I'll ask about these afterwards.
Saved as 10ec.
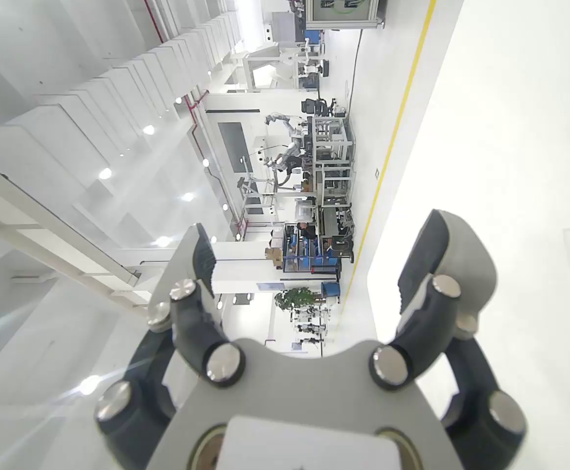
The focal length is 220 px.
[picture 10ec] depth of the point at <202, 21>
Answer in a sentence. Measured from the camera, the point at <202, 21> is 6.30 m away.
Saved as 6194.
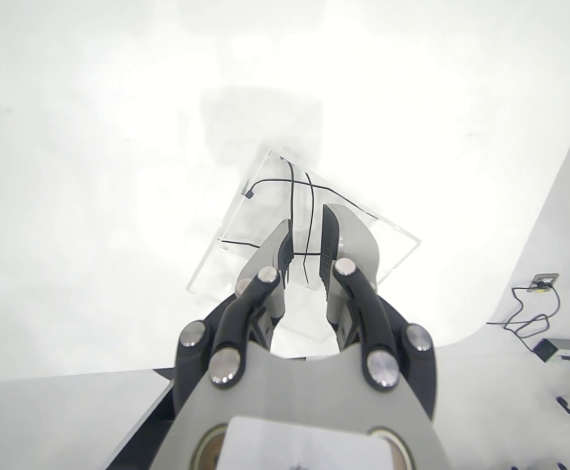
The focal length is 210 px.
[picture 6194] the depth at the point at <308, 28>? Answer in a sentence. Measured from the camera, the point at <308, 28> is 0.09 m away.
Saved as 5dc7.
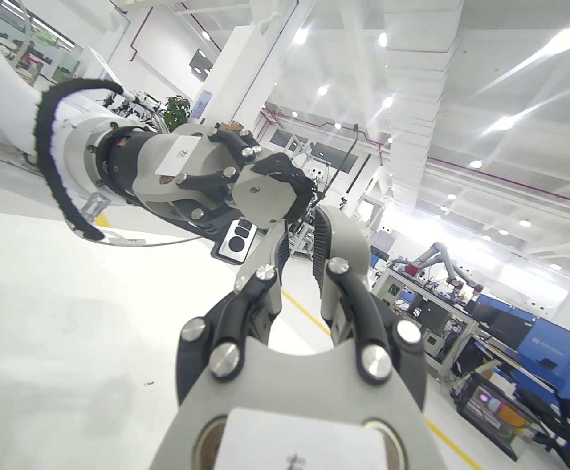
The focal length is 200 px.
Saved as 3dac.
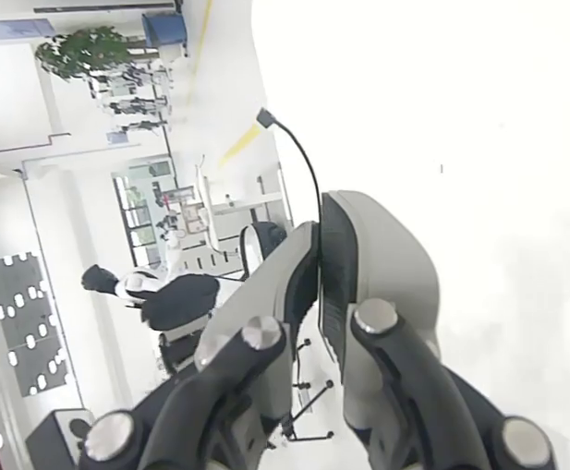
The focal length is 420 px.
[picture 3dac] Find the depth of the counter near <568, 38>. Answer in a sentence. The counter near <568, 38> lies at roughly 0.21 m from the camera.
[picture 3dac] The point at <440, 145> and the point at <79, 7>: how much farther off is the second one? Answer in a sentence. Depth-wise, the point at <79, 7> exceeds the point at <440, 145> by 4.56 m.
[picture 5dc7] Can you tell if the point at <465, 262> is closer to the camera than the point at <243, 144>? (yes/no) No
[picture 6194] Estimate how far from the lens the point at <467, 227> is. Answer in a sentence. Along the camera's viewing axis, the point at <467, 227> is 0.14 m out.
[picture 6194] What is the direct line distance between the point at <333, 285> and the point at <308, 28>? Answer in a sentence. The actual distance between the point at <333, 285> and the point at <308, 28> is close to 0.12 m.
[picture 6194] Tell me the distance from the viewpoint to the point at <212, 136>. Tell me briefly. The point at <212, 136> sits 0.12 m from the camera.
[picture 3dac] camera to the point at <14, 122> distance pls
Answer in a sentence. The photo places the point at <14, 122> at a depth of 6.67 m.
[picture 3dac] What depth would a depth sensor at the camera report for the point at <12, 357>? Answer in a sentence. The point at <12, 357> appears at a camera distance of 6.74 m.
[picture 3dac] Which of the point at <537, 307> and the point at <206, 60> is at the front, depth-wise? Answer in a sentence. Weighing the point at <537, 307> against the point at <206, 60> for camera distance, the nearer is the point at <537, 307>.
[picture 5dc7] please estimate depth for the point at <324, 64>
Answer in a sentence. The photo places the point at <324, 64> at a depth of 5.90 m.
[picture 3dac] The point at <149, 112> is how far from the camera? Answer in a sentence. Relative to the camera, the point at <149, 112> sits at a depth of 6.62 m.
